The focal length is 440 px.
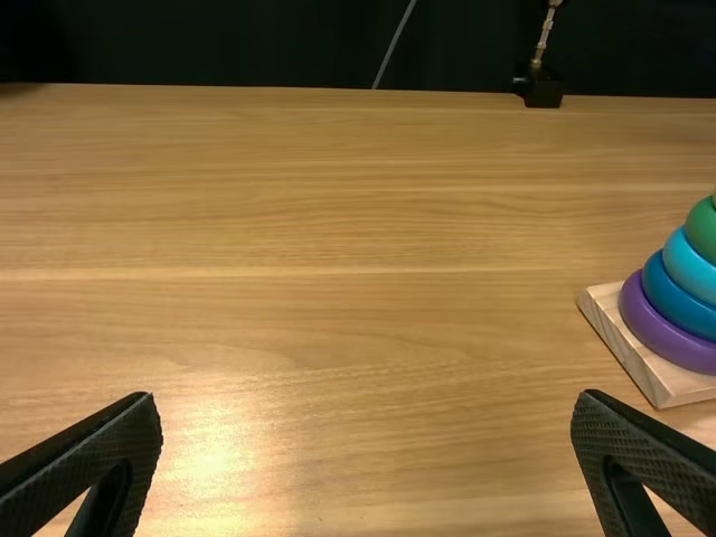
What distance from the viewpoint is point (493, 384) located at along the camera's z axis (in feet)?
0.816

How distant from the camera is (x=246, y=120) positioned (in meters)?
0.492

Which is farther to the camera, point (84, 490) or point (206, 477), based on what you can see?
point (206, 477)

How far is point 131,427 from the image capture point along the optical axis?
7.2cm

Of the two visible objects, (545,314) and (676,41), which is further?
(676,41)

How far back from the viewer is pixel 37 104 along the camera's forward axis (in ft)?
1.634

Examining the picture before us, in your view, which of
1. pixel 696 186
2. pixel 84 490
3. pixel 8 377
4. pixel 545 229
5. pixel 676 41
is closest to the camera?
pixel 84 490

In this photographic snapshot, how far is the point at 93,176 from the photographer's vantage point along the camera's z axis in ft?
1.283

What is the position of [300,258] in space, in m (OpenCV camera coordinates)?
(-0.045, -0.005, 0.321)

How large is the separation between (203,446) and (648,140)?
0.557m

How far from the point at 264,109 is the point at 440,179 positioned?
0.787 ft

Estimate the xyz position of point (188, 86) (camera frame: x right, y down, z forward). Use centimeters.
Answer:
(-22.3, -23.1, 55.8)

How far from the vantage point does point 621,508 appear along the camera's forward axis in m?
0.067

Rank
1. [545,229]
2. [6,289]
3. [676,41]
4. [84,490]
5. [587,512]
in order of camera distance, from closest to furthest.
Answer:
[84,490] < [587,512] < [6,289] < [545,229] < [676,41]

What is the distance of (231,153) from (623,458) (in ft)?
1.405

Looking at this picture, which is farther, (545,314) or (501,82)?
(501,82)

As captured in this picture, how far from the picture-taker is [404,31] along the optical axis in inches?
21.30

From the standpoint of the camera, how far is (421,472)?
0.209 metres

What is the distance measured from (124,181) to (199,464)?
0.282m

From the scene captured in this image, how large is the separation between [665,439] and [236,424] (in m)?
0.201

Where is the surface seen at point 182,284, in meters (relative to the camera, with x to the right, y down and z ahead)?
(-0.121, 0.012, 0.296)

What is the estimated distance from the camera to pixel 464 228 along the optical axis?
35.8cm

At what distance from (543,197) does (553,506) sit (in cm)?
27.8
